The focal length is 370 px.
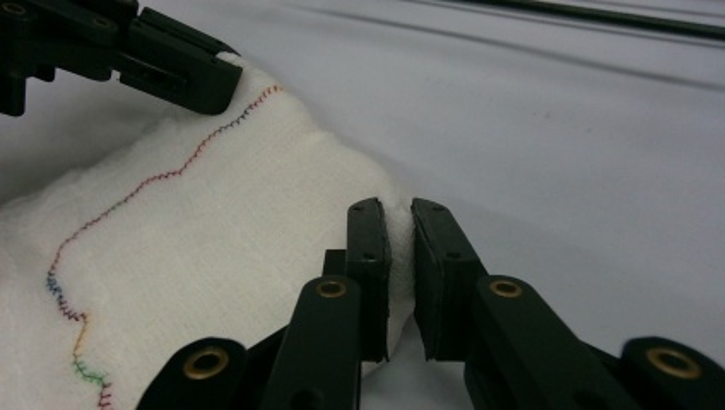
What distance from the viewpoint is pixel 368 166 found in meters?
0.11

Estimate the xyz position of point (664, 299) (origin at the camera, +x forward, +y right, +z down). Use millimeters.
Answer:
(102, 84, 26)

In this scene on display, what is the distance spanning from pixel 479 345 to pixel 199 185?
106mm

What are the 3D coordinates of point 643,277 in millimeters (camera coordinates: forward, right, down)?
(106, 81, 21)

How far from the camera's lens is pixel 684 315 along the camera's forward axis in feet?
0.33

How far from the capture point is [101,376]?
0.09 metres

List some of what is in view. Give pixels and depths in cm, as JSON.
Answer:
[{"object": "cloth", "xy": [206, 248], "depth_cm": 10.9}]

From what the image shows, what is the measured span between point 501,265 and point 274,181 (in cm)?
7.7

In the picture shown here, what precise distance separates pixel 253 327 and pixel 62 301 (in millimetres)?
62

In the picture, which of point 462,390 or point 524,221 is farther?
point 524,221

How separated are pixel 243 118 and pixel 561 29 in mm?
140

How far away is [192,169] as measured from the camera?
5.41 inches

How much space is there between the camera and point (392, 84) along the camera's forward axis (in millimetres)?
164

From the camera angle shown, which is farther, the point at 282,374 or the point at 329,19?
the point at 329,19

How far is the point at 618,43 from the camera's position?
0.494ft

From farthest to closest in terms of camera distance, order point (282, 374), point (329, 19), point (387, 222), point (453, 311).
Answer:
point (329, 19), point (387, 222), point (453, 311), point (282, 374)

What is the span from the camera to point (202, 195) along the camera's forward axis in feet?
0.41

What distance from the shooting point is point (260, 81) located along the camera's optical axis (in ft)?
0.51
